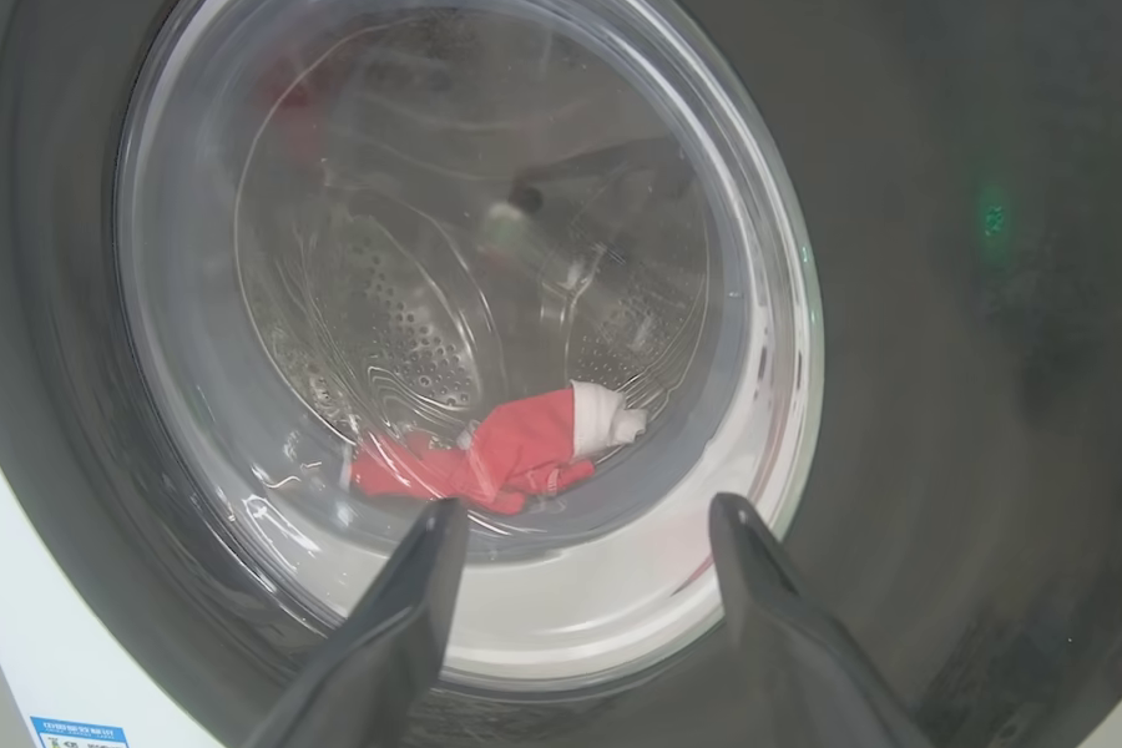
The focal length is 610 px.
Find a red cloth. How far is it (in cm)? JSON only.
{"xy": [517, 466], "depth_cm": 42.4}
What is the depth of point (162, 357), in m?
0.309
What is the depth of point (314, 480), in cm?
37.4
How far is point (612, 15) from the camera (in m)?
0.263
